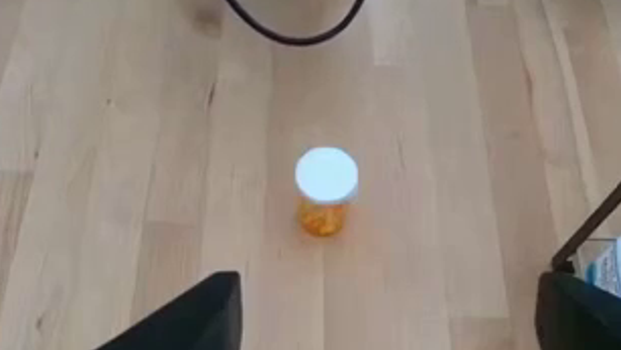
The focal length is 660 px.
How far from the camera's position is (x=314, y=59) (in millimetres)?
609

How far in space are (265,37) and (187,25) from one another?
2.98 inches

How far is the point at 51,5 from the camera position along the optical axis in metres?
0.630

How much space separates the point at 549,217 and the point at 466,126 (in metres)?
0.107

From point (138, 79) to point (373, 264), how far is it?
26.6 cm

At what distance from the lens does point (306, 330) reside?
481mm

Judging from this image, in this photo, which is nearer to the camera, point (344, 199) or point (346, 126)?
point (344, 199)

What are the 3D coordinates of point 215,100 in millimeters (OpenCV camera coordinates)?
(-83, -66, 582)

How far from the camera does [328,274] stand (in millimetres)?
504

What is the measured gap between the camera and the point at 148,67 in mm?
597

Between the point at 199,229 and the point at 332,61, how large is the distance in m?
0.204

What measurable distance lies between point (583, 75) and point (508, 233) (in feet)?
0.625

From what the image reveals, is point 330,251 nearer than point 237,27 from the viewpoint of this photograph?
Yes

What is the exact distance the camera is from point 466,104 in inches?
23.26

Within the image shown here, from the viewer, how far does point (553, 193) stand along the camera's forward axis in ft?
1.796

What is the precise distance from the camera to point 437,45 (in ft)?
2.047

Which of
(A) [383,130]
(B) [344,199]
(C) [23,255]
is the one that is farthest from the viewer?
(A) [383,130]

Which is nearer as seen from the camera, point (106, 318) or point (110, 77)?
point (106, 318)

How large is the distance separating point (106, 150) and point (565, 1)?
47.0 cm

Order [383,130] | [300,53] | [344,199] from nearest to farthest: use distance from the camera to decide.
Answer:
[344,199] < [383,130] < [300,53]

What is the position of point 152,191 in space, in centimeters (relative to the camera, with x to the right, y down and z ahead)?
(-12.7, 1.3, 53.4)

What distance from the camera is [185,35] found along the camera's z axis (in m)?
0.618

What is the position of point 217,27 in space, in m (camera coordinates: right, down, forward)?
(-0.087, -0.139, 0.624)
